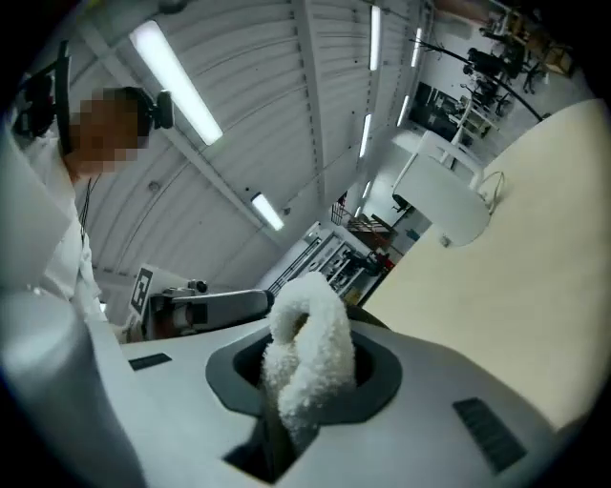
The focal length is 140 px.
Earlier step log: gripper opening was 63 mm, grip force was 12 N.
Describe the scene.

A wide fisheye view shows a large workshop with a corrugated ceiling and long bright lights. In the foreground, a white fluffy item sits in a dark opening of a grey gripper, next to a pale tabletop with a white object on it. A person wearing head-mounted gear is on the left, and shelves and equipment are in the background.

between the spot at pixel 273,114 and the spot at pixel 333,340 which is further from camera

spot at pixel 273,114

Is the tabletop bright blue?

No, the tabletop is a pale cream color.

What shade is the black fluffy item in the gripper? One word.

White

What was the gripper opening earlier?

63 mm

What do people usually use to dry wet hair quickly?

A hair dryer

